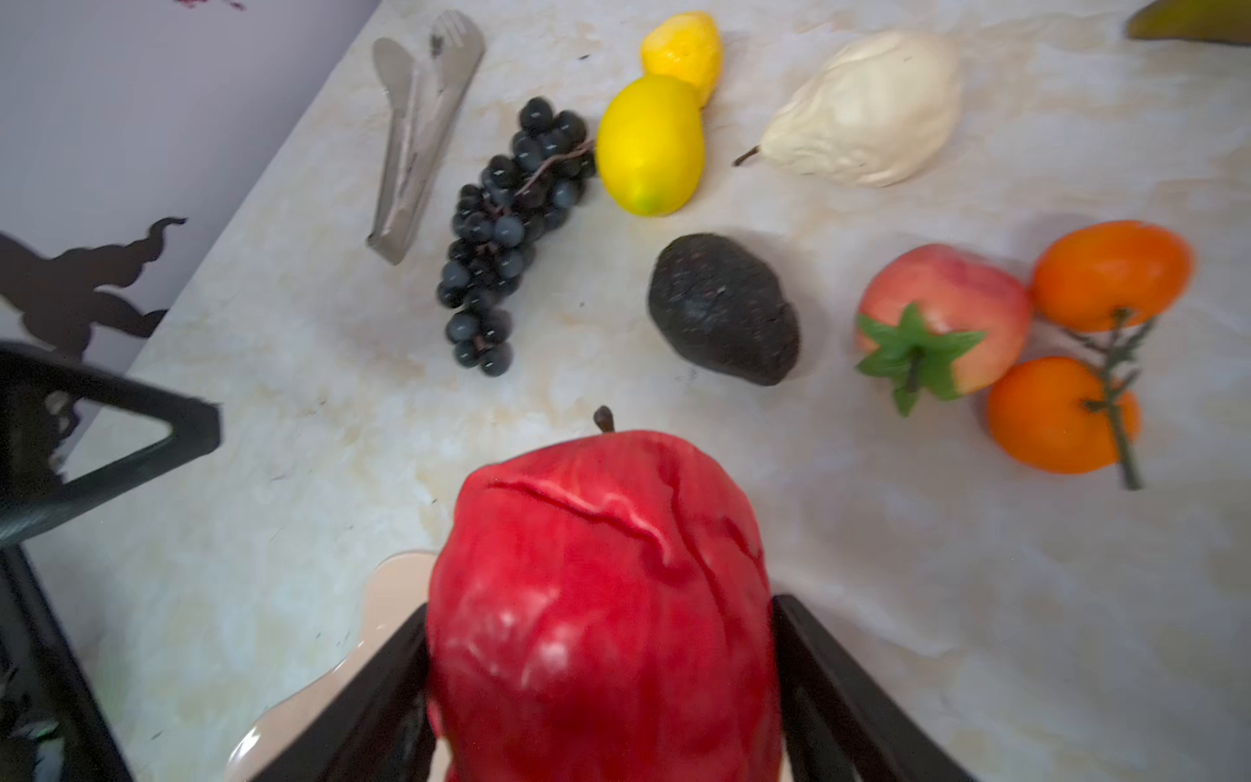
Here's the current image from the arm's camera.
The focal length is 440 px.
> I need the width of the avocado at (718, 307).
approximately 7.2 centimeters
